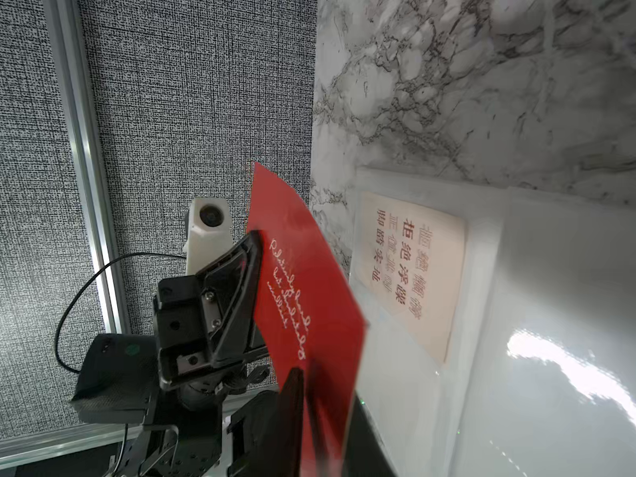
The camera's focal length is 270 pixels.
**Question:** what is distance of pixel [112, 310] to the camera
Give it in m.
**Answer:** It's roughly 0.536 m from the lens.

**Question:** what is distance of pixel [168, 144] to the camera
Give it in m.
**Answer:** It's roughly 0.501 m from the lens.

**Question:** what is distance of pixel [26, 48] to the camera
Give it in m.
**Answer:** It's roughly 0.401 m from the lens.

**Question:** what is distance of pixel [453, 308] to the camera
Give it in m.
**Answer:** It's roughly 0.177 m from the lens.

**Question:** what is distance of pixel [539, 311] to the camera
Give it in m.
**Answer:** It's roughly 0.126 m from the lens.

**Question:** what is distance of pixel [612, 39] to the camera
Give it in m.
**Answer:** It's roughly 0.110 m from the lens.

